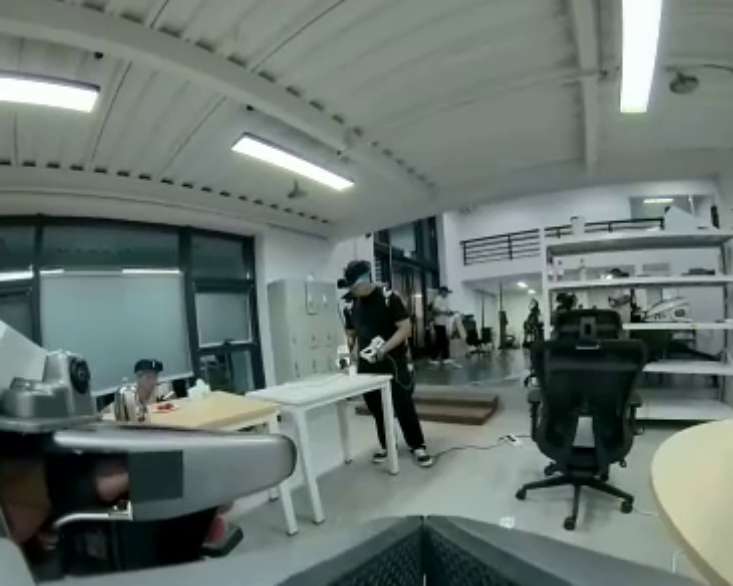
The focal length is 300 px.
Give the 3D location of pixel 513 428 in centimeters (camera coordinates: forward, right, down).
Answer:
(247.1, 138.7, 126.8)

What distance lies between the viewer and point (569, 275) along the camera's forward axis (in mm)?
2650

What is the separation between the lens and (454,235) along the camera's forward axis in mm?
5506

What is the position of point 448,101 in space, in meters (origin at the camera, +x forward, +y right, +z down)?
(2.318, 0.595, -1.580)

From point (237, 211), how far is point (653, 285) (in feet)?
15.350

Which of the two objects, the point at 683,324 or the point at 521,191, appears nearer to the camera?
the point at 683,324

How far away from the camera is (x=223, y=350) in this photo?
12.440 feet

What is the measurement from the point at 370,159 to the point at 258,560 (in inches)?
125.85

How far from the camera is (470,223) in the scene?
544.0cm

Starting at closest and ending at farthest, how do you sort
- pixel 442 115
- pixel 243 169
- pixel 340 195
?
pixel 442 115
pixel 243 169
pixel 340 195

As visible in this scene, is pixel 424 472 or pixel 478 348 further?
pixel 478 348

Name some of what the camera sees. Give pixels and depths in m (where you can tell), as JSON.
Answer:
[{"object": "bench", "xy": [713, 478]}, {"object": "white desk", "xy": [318, 394], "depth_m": 1.712}]

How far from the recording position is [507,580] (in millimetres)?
47

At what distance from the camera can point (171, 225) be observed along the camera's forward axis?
11.784 ft

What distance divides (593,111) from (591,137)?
1.312ft

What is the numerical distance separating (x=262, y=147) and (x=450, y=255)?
3952 mm

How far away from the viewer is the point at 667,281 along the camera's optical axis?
198.1 centimetres

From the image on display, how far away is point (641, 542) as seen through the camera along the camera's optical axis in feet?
2.372
